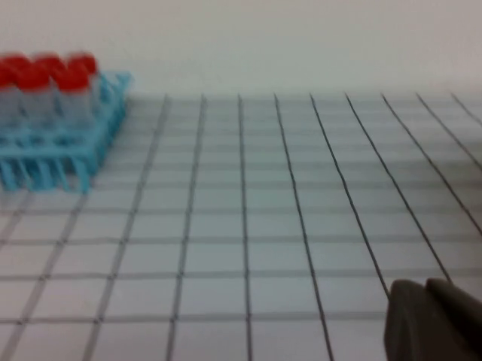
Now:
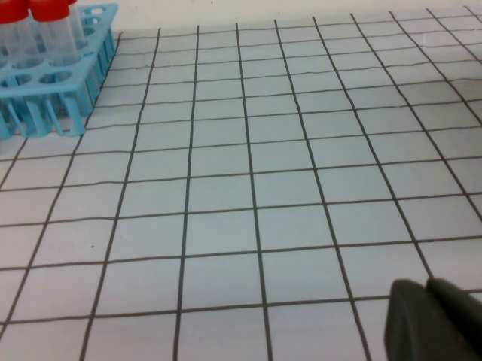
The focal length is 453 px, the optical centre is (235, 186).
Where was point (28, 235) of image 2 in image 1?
[28, 289]
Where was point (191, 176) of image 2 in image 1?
[188, 239]
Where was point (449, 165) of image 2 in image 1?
[430, 242]
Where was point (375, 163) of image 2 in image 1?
[361, 237]
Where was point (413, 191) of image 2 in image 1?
[396, 267]
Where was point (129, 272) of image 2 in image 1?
[121, 332]
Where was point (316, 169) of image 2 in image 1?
[306, 237]
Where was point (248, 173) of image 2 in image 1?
[242, 238]
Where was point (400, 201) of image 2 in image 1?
[383, 277]
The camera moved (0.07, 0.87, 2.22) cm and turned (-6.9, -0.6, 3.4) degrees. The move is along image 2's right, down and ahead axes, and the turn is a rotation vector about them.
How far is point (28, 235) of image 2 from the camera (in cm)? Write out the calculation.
Match in image 1: (28, 289)
Lens distortion: small
Corrected for the turn = (28, 289) rotated by (6.9, 0.6, -3.4) degrees = (43, 244)
Disparity in x = 43 - 28 = 15 px
Pixels from centre = 43 - 235 = -192 px
Depth = (focal length * move right - pixels from centre * move ahead) / disparity = (453 * 0.07 - (-192) * 2.22) / 15 = (31.71 - (-426.24)) / 15 = 457.95 / 15 = 30.5 cm
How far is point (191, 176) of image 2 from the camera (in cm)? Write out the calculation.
Match in image 1: (188, 239)
Lens distortion: small
Corrected for the turn = (188, 239) rotated by (6.9, 0.6, -3.4) degrees = (195, 187)
Disparity in y = 187 - 176 = 11 px
Pixels from centre = 187 - 186 = 1 px
Depth = (focal length * move down - pixels from centre * move ahead) / disparity = (453 * 0.87 - 1 * 2.22) / 11 = (394.11 - 2.22) / 11 = 391.89 / 11 = 35.6 cm
